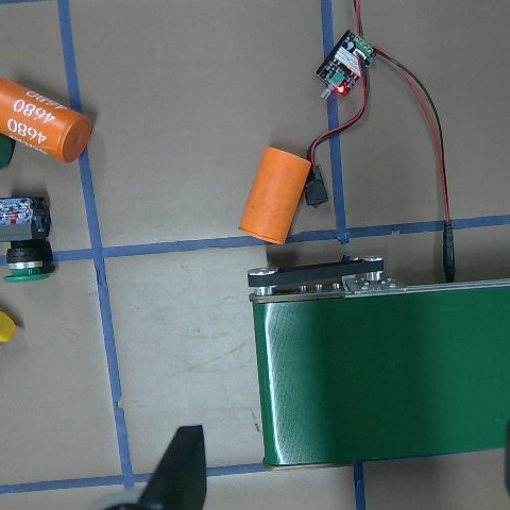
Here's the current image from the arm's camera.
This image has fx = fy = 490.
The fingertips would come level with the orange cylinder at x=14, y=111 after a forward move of 27.4 centimetres.
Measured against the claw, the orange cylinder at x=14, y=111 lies left.
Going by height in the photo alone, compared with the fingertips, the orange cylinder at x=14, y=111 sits higher.
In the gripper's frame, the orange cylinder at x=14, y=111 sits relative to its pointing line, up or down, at 15.1 centimetres up.
